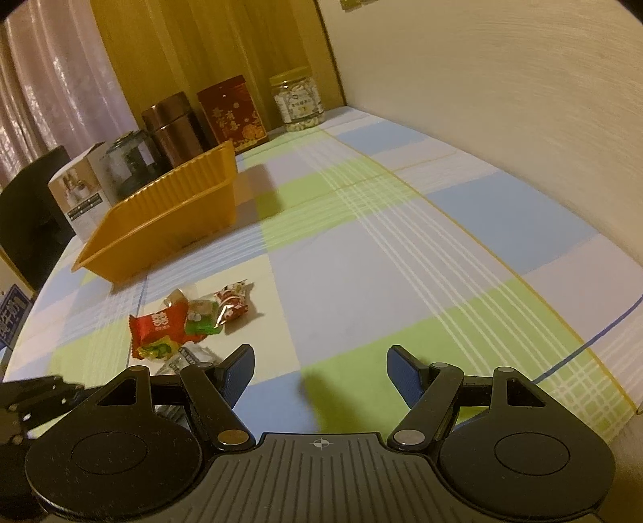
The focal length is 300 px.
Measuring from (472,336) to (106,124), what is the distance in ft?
5.724

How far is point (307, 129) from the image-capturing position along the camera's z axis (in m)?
0.602

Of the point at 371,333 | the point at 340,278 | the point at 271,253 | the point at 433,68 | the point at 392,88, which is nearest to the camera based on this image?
the point at 371,333

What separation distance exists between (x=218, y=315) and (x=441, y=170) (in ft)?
0.990

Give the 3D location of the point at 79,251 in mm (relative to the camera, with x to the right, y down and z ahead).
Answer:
(-571, -65, 545)

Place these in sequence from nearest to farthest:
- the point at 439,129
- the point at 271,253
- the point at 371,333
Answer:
the point at 371,333 → the point at 271,253 → the point at 439,129

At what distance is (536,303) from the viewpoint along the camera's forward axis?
0.174 m

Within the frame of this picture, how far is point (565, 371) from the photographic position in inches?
5.23

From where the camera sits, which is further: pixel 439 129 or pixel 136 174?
pixel 136 174

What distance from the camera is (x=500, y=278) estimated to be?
20.0 cm

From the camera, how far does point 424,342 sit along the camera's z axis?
0.606 ft

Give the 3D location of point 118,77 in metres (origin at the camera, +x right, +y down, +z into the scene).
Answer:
(-0.476, -0.474, 0.470)

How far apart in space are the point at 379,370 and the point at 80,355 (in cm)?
35.1

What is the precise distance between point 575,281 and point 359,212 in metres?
0.224

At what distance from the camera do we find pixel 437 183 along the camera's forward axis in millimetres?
317

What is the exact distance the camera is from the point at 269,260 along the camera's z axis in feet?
0.975

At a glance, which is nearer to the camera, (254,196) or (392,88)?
(254,196)

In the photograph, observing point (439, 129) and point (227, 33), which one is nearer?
point (439, 129)

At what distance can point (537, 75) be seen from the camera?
0.182 metres

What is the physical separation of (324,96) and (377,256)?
1.995ft

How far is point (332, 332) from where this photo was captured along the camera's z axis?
0.698 ft

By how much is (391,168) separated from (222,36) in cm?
54.0

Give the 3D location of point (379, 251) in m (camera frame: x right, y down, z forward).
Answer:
(0.052, -0.024, 0.261)
